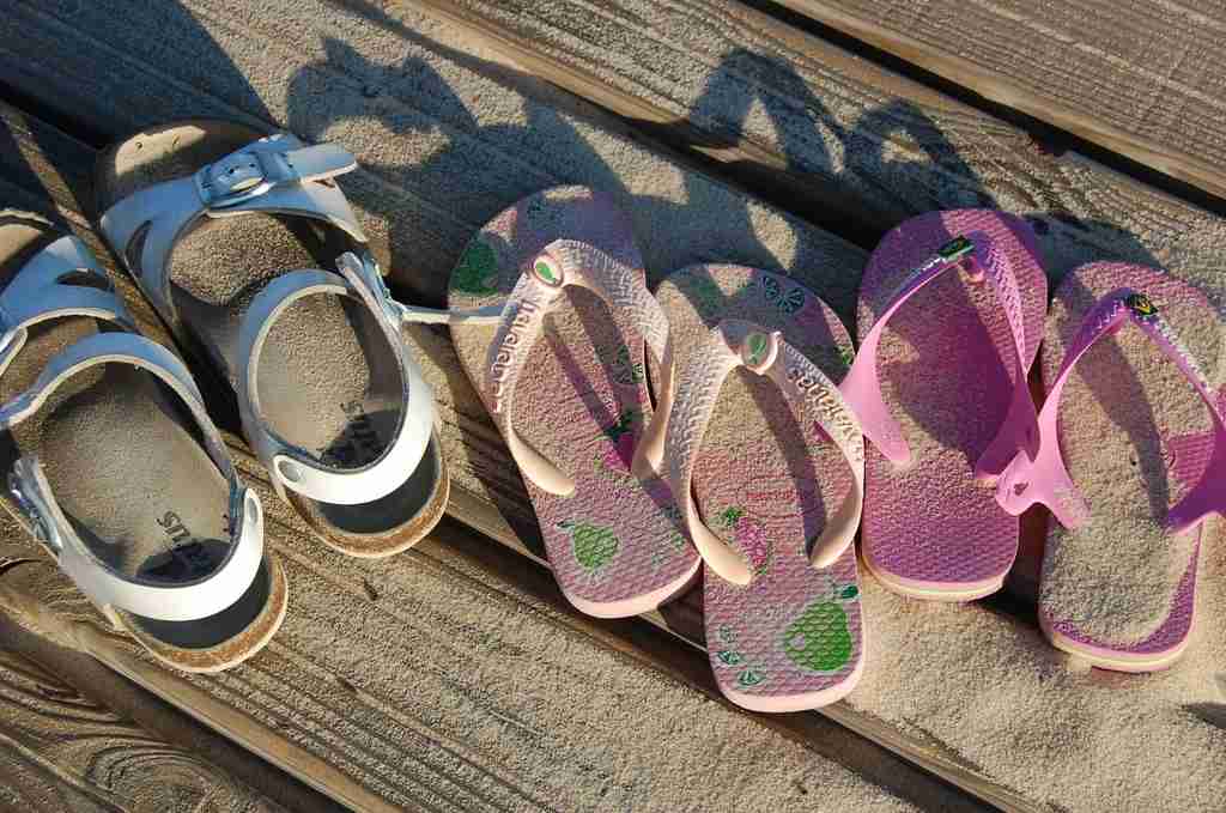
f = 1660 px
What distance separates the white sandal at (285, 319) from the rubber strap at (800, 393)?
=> 221 mm.
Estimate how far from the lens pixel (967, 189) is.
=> 759 mm.
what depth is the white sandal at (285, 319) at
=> 710 mm.
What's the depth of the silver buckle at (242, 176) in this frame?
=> 708 mm.
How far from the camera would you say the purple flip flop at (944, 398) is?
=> 724 mm.
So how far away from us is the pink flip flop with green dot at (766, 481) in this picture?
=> 714 mm.
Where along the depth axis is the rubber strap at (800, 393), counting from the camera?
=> 673 mm.
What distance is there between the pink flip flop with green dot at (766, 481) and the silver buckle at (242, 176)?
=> 259 mm.
